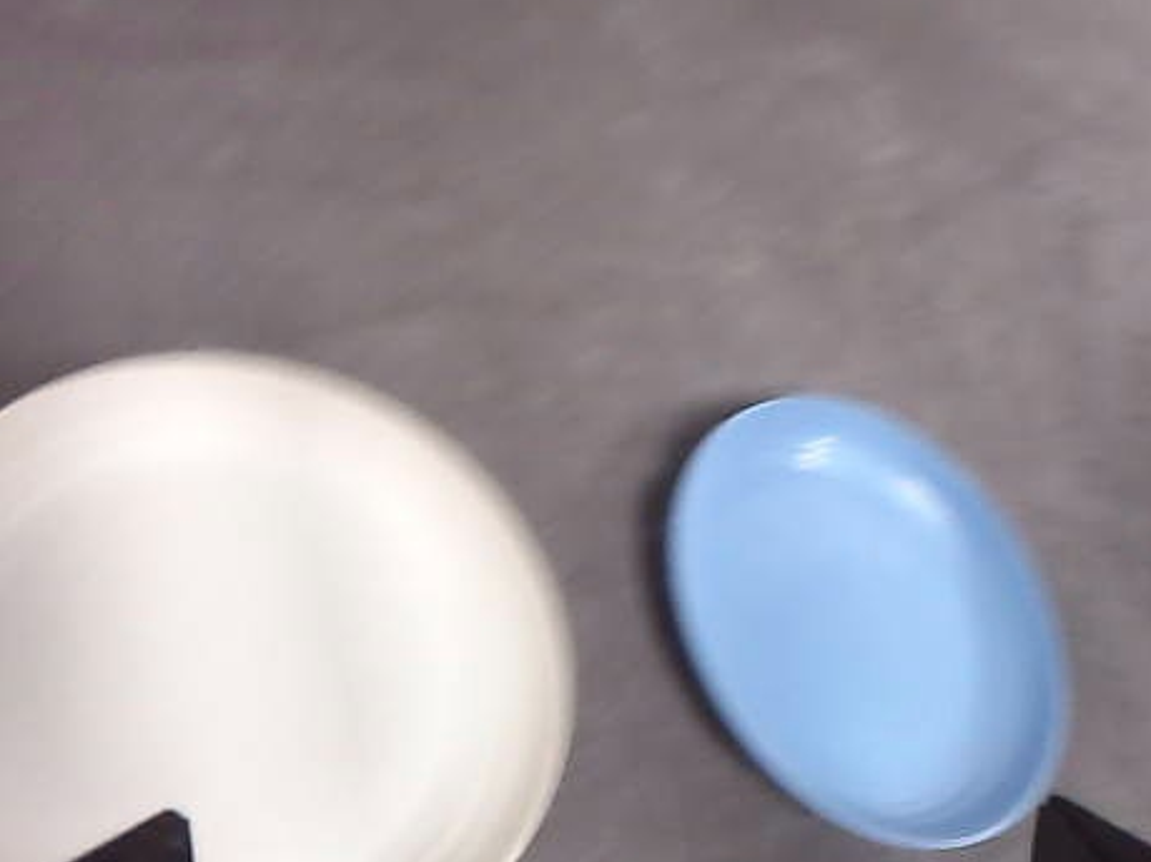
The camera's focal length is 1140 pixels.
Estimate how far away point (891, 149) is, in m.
0.666
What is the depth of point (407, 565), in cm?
40.6
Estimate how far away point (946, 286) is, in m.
0.637
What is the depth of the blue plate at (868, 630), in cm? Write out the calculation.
Real size ≈ 19.8 cm
Opposite edges: (758, 404), (975, 839)
Size in pixels = √((975 − 758)² + (839 − 404)²) = 486 px
Distance from the camera = focal length × real size / size in pixels = 1140 × 19.8 / 486 = 46.4 cm
